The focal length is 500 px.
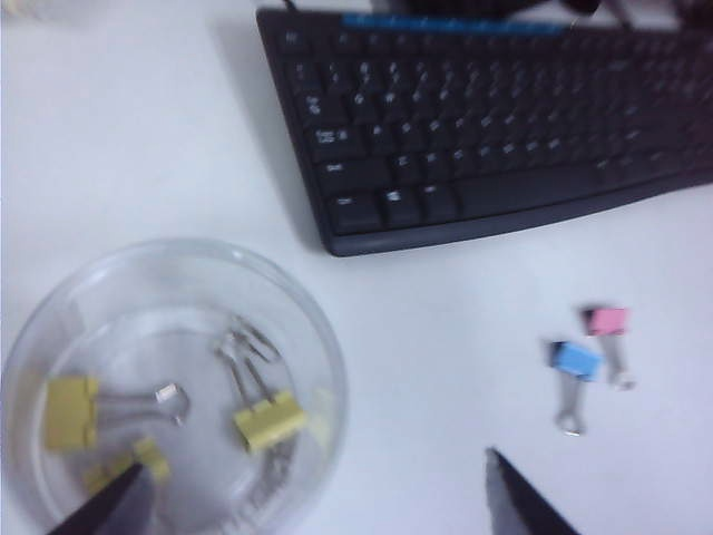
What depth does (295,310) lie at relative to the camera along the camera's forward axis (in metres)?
0.242

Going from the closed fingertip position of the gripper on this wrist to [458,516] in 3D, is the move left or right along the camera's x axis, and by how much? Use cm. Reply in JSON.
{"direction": "right", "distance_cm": 5.1}

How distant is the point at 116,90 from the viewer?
0.836 feet

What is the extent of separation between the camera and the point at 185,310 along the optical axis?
0.223 metres

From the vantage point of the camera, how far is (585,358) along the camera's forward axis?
11.18 inches

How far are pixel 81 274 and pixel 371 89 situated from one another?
6.76 inches

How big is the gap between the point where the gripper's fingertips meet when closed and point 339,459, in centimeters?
13.5

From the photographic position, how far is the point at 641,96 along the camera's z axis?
1.247 ft

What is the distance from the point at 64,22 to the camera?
259 millimetres

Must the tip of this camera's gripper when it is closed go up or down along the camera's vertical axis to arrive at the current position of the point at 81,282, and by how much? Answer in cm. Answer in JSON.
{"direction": "up", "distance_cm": 3.2}

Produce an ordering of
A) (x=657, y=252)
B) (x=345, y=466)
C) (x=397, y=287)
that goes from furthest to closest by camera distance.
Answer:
(x=657, y=252) > (x=397, y=287) > (x=345, y=466)

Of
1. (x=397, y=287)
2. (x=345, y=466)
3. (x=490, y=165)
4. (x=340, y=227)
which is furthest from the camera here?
(x=490, y=165)

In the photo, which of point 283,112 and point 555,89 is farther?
point 555,89

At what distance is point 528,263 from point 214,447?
0.206 m

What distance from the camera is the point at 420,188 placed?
272 millimetres

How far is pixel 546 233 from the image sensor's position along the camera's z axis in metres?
0.325

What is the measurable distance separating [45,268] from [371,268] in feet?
0.482

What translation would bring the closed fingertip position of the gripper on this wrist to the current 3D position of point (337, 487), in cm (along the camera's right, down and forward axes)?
(-0.3, 5.5, 12.2)

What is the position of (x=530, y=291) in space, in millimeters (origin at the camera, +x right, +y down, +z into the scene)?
(98, 13, 301)

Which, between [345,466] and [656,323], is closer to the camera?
[345,466]

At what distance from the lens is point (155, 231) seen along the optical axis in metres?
0.233

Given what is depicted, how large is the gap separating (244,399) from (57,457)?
0.070 m

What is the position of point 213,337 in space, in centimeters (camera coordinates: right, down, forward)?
(-6.7, 3.0, 22.3)

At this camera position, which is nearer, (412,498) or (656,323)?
(412,498)

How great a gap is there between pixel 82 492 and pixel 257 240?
126mm

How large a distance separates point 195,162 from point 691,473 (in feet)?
1.055

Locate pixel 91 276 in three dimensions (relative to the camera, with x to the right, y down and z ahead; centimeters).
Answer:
(-11.6, 0.3, 21.5)
